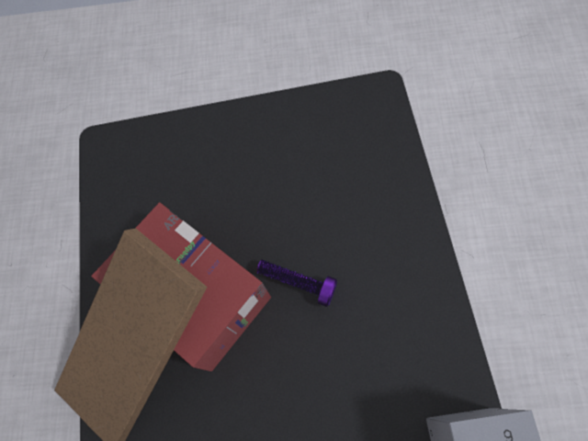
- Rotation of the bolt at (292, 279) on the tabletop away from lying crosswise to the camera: 22 degrees
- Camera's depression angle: 69 degrees
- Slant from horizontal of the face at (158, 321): 34 degrees
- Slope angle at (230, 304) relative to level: 0 degrees
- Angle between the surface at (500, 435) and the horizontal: 0 degrees
